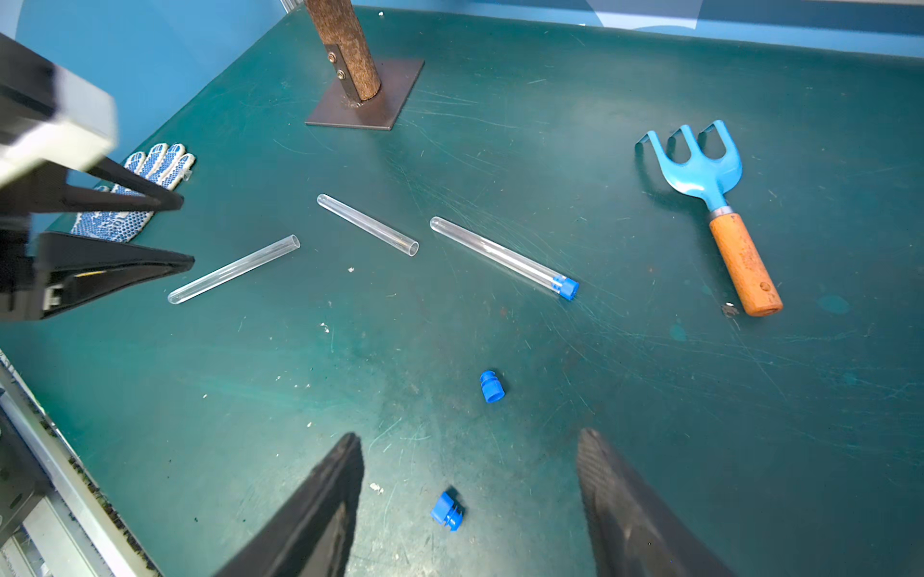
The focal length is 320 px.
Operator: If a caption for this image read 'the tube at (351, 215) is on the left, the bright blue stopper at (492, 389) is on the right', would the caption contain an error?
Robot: No
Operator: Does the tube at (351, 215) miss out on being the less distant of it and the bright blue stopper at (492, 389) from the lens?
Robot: Yes
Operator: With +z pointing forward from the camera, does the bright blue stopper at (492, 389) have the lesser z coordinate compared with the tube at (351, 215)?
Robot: Yes
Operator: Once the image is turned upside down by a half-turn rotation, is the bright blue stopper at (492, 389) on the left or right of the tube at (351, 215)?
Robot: Left
